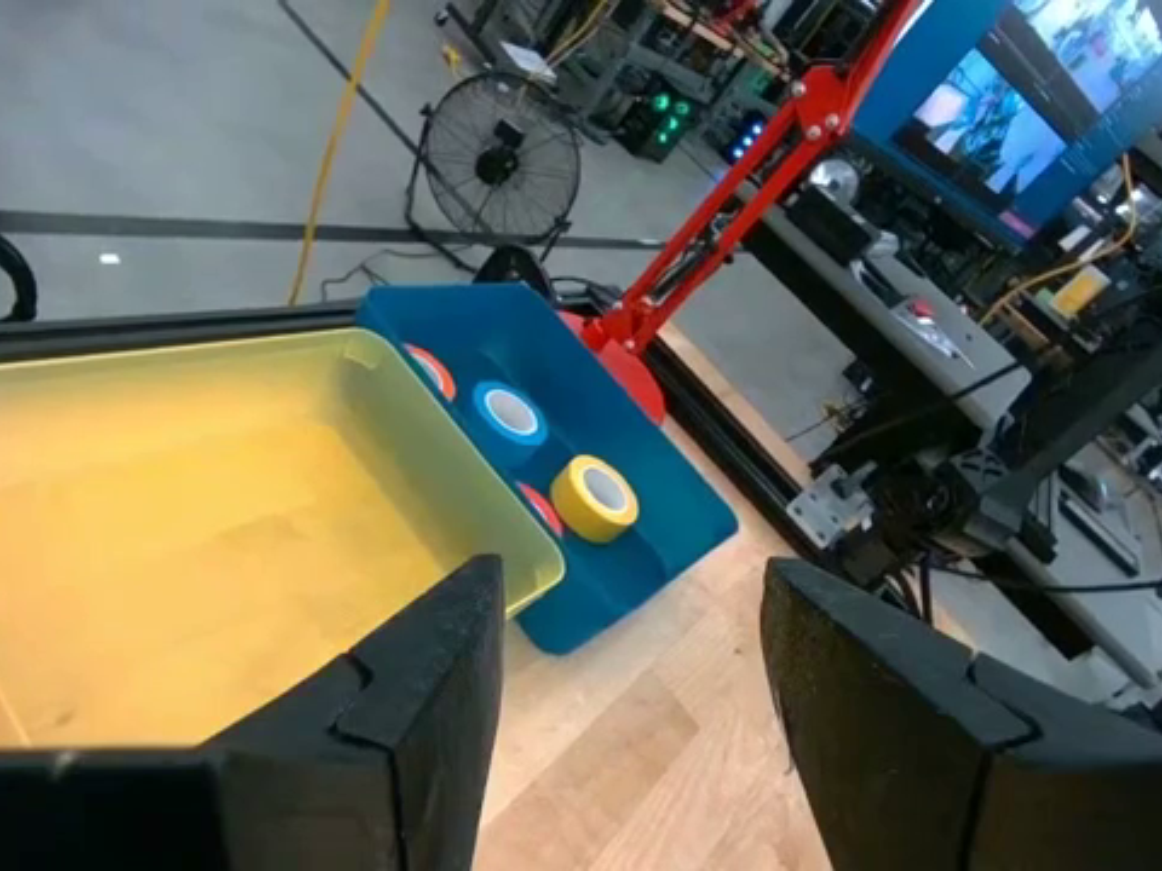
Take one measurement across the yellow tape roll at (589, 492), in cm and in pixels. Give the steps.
Actual size ~ 5.7 cm
Opposite edges: (565, 471), (623, 529)
Size in pixels = sqrt((623 - 565)**2 + (529 - 471)**2) = 82 px
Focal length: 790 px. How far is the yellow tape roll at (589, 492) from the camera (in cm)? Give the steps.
Depth = focal length * actual size / size in pixels = 790 * 5.7 / 82 = 54.9 cm
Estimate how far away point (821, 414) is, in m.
3.242
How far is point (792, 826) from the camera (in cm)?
47.7
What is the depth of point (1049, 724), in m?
0.061
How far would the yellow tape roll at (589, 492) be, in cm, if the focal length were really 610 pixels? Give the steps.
Depth = focal length * actual size / size in pixels = 610 * 5.7 / 82 = 42.4 cm
